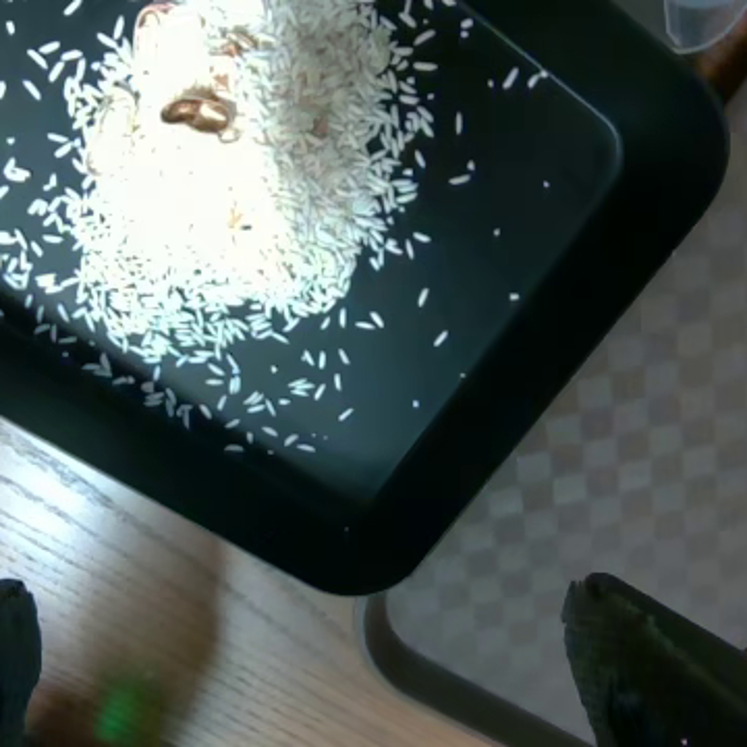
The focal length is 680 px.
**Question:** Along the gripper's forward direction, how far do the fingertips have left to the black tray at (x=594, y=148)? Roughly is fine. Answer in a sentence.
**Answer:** I'd say 16 centimetres.

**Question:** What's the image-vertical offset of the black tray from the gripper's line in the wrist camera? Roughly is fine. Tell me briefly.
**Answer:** 4 centimetres up.

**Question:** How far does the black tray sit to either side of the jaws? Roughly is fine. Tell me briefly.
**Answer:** Maybe 10 centimetres right.

